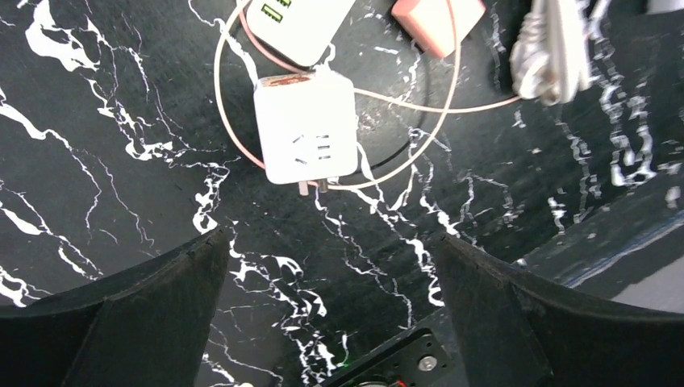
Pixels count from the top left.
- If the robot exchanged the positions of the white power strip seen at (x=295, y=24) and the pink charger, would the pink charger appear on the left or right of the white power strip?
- Left
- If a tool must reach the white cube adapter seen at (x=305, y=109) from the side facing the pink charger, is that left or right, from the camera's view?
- Right
